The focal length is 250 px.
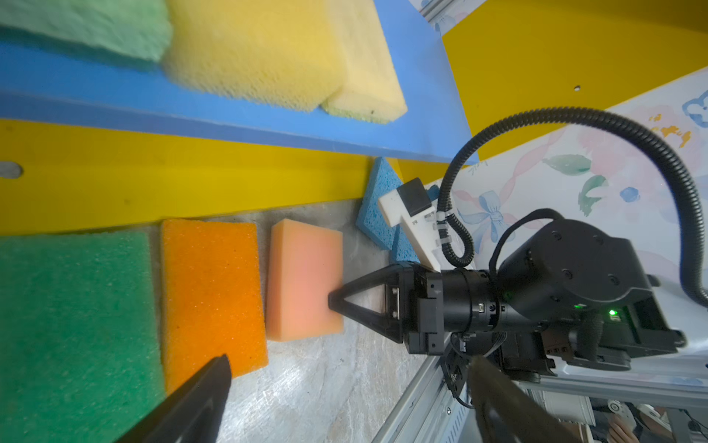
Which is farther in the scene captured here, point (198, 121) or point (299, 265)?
point (299, 265)

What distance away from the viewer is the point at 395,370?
0.348m

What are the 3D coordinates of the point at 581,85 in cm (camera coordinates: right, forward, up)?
(28.9, 30.7, 16.5)

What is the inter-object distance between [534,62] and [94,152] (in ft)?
1.569

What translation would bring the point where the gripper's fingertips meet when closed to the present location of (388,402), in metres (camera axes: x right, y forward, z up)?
(0.054, 0.230, -0.163)

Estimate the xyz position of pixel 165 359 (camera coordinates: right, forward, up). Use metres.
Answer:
(-0.120, 0.162, -0.081)

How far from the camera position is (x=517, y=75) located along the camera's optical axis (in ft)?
1.130

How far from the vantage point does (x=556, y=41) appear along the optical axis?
1.030 ft

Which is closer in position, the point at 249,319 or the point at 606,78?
the point at 249,319

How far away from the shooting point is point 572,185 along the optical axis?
58.7 centimetres

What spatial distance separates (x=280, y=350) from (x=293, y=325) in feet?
0.123

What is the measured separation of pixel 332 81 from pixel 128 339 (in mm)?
183

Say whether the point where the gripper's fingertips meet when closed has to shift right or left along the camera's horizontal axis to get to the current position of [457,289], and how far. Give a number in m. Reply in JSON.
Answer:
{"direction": "right", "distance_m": 0.102}

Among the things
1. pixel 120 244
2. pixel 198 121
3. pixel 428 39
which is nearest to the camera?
pixel 198 121

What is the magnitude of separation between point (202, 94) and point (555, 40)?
42.6 centimetres

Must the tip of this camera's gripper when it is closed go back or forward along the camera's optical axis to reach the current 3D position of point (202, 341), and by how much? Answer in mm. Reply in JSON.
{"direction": "forward", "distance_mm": 83}

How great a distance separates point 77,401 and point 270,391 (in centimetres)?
12.9

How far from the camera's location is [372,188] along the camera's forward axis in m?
0.370

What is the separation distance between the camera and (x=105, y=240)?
0.154 m

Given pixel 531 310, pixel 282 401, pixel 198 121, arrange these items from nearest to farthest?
pixel 198 121 → pixel 531 310 → pixel 282 401

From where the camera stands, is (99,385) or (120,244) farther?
(120,244)

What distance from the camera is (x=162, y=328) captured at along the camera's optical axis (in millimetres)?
167

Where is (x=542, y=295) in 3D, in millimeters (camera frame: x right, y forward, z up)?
(142, 181, -46)

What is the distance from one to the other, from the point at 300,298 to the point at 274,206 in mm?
92

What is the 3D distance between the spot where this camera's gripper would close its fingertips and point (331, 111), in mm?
122

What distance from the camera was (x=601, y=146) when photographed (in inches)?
21.40

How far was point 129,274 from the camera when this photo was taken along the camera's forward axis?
0.158 m
